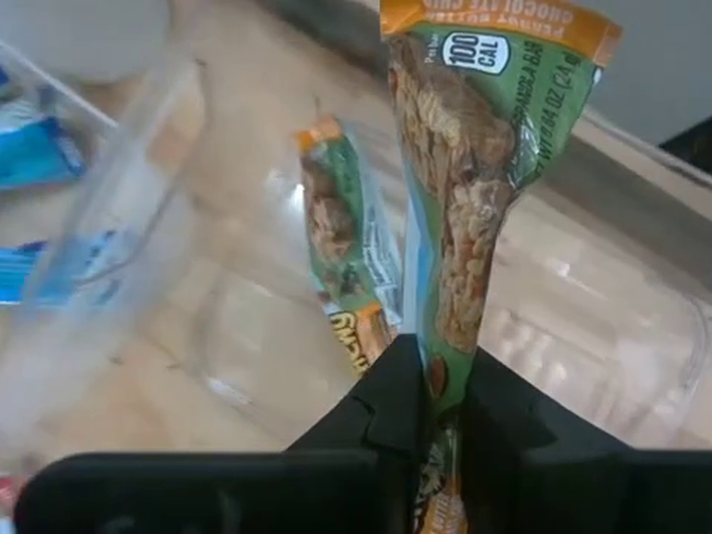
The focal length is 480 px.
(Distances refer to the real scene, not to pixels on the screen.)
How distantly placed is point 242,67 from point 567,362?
21.2cm

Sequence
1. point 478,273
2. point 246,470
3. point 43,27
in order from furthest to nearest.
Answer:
point 43,27 → point 478,273 → point 246,470

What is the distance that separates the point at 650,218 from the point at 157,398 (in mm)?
248

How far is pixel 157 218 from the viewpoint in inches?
9.17

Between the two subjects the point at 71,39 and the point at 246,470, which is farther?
the point at 71,39

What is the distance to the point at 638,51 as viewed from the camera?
0.237 m

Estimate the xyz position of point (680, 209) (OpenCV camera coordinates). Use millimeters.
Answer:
(152, -27, 216)

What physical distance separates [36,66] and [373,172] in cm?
15.6

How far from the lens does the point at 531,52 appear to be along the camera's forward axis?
0.251 ft

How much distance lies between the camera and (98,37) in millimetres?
215

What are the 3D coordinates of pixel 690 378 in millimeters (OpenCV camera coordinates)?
(164, 55, 225)

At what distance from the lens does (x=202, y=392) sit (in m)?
0.229

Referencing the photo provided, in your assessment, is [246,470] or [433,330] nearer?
[246,470]

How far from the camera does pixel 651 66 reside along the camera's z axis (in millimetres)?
236

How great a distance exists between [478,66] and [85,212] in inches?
8.43

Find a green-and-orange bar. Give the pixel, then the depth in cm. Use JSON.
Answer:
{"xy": [476, 163], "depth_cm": 7.5}

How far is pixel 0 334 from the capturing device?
0.232 m

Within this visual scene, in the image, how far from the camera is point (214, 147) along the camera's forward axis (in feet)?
0.768
